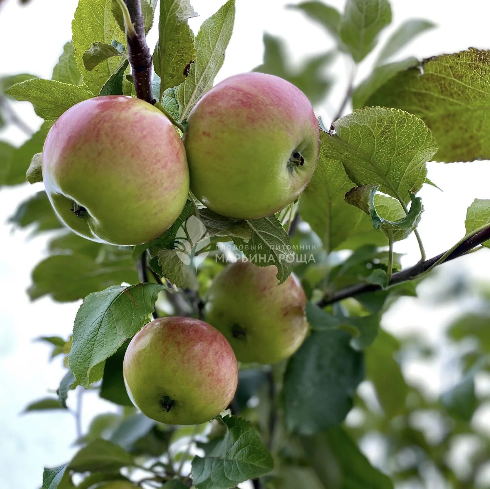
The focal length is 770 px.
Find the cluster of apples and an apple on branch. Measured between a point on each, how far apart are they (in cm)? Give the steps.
Cluster of apples: pixel (150, 193), depth ≈ 38.5 cm
Apple on branch: pixel (116, 170), depth ≈ 38.0 cm
Gap across the image ≈ 1.9 cm
Depth gap = 38.5 − 38.0 = 0.5 cm
Straight-line distance = √(gap across the image² + depth gap²) = √(1.9² + 0.5²) = 2.0 cm
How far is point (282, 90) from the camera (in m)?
0.41
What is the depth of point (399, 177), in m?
0.45
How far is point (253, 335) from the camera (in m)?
0.51
